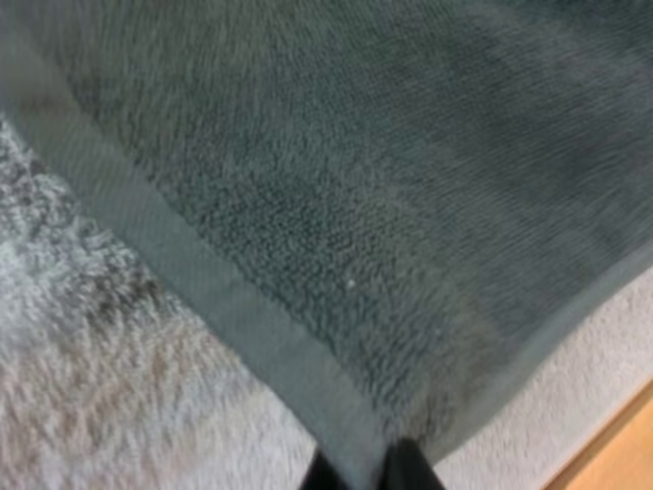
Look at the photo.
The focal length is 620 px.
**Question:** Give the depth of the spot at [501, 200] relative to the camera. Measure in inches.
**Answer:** Around 5.8 inches.

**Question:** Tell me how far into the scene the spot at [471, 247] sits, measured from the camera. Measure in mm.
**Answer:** Maybe 141 millimeters.

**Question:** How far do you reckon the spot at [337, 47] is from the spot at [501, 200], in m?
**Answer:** 0.052 meters

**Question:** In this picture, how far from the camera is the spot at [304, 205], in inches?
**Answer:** I'd estimate 5.0 inches.

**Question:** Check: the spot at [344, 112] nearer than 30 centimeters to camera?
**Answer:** yes

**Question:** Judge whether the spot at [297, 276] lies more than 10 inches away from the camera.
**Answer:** no

